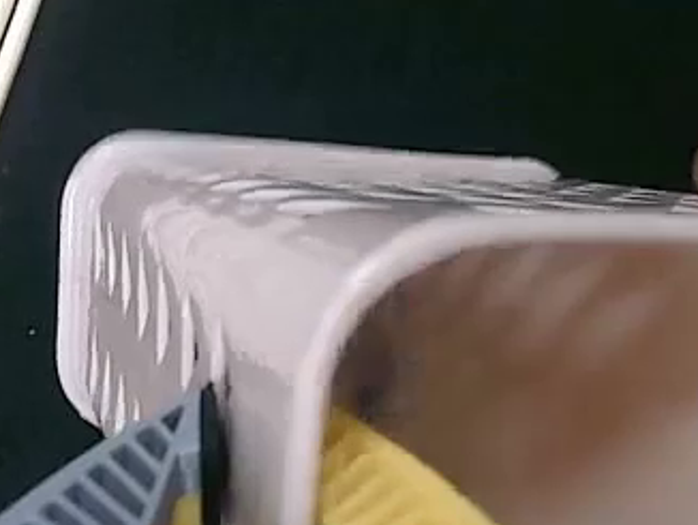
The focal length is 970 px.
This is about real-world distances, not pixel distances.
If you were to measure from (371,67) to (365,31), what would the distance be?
1.1 centimetres

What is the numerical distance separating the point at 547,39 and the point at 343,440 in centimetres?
21.3

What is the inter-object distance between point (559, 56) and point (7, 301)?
18.1 cm

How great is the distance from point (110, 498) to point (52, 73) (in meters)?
0.179

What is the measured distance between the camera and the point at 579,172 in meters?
0.309

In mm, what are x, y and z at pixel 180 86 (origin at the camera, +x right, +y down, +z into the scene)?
(-47, -49, 268)

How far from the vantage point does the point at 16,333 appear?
251 mm

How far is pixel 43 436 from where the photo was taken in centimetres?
25.1

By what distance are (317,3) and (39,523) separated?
209 mm

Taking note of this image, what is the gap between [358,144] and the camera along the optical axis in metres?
0.284

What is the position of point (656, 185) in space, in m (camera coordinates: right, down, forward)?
(0.096, -0.024, 0.317)

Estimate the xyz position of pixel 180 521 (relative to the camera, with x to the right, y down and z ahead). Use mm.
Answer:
(-20, 30, 113)

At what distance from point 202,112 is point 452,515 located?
0.602 ft

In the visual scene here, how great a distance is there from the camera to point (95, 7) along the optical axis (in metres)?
0.263

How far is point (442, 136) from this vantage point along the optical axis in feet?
0.968

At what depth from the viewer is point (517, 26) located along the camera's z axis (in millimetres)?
304

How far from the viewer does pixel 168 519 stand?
4.29 inches

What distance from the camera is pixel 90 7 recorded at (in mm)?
263
